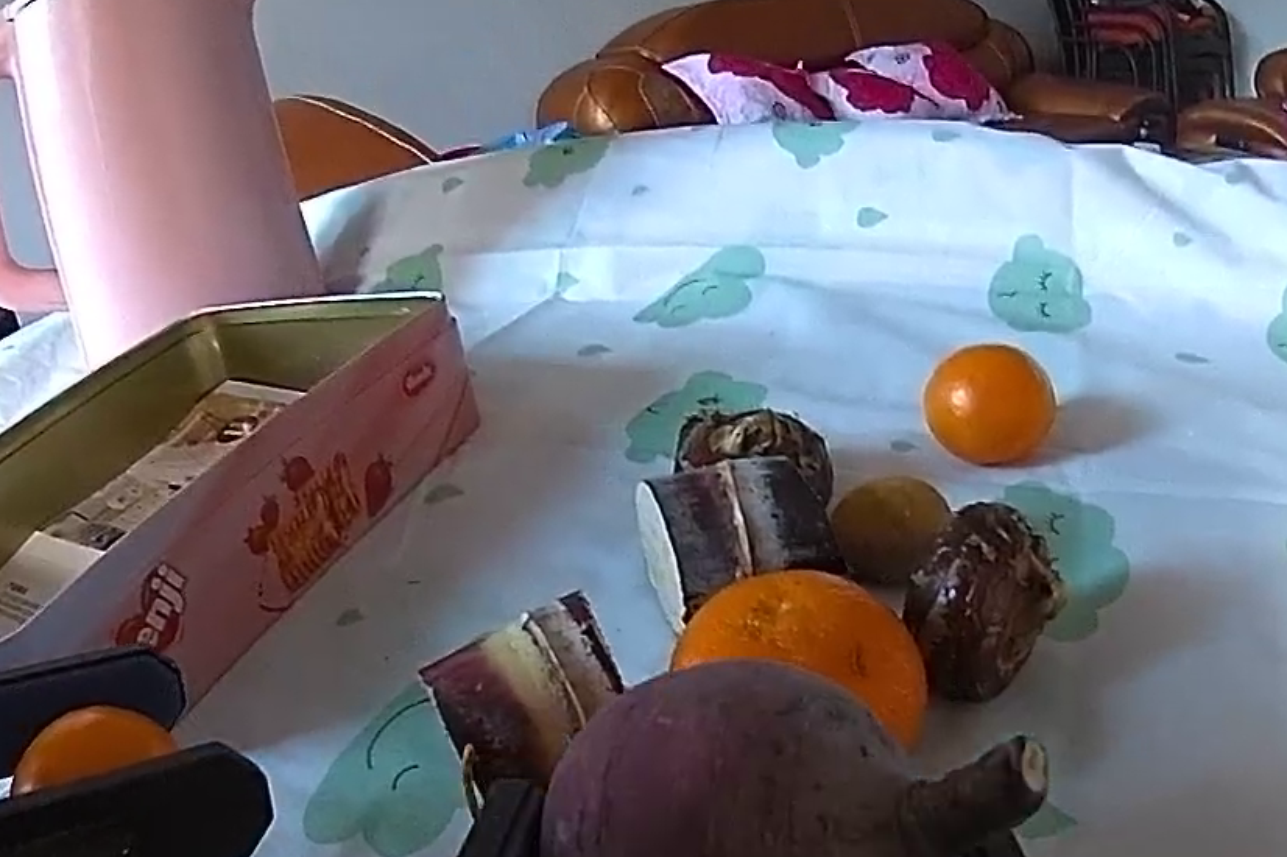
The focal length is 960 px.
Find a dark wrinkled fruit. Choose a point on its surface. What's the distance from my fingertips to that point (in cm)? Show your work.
Where the fingertips would meet: at (742, 821), depth ≈ 12.9 cm
Dark wrinkled fruit: at (987, 585), depth ≈ 17.8 cm
Ahead = object depth − fingertip depth = 17.8 − 12.9 = 4.9 cm
Right of the fingertips ≈ 4.7 cm
Down from the fingertips ≈ -3.1 cm
Straight-line distance = √(ahead² + right² + down²) = √(4.9² + 4.7² + (-3.1)²) = 7.5 cm
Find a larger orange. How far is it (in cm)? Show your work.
Position in the image: (814, 619)
Edges: (704, 604), (925, 679)
Apparent size = √((925 − 704)² + (679 − 604)²) = 233 px
Real size ≈ 4.3 cm
Distance from the camera = focal length × real size ÷ apparent size = 960 × 4.3 ÷ 233 = 17.7 cm
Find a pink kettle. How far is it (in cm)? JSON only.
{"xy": [130, 56], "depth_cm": 32.8}
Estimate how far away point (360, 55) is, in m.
2.230
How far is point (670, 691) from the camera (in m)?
0.109
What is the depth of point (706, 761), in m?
0.098
